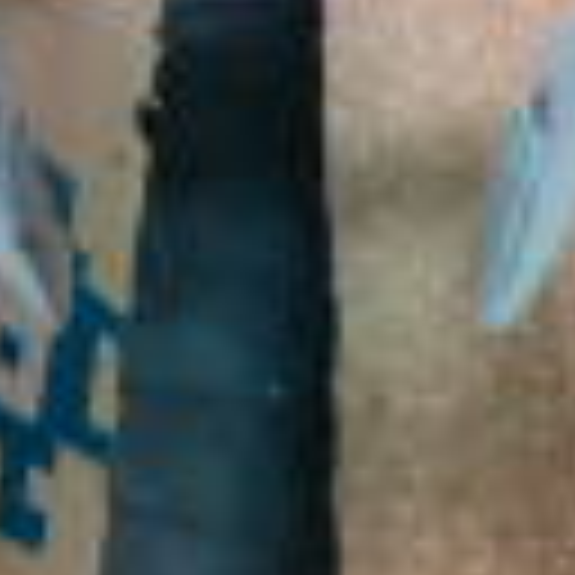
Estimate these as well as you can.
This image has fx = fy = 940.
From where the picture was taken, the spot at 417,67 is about 33.4 cm away.
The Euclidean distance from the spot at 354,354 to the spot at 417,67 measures 11.4 cm.
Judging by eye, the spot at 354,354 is 28.2 cm from the camera.
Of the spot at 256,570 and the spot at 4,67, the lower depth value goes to the spot at 256,570.
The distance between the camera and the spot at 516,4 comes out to 33.2 cm.
